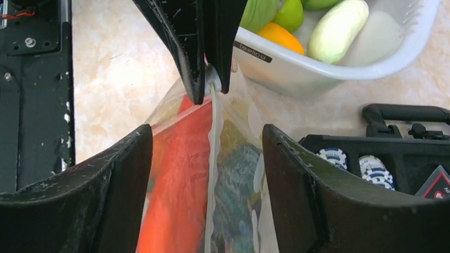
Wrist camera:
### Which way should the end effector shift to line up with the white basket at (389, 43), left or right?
right

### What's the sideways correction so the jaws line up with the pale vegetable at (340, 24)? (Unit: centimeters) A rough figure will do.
right 17cm

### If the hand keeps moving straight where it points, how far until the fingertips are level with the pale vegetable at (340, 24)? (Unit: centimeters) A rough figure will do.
24cm

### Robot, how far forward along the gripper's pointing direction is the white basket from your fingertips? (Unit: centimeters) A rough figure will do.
16cm

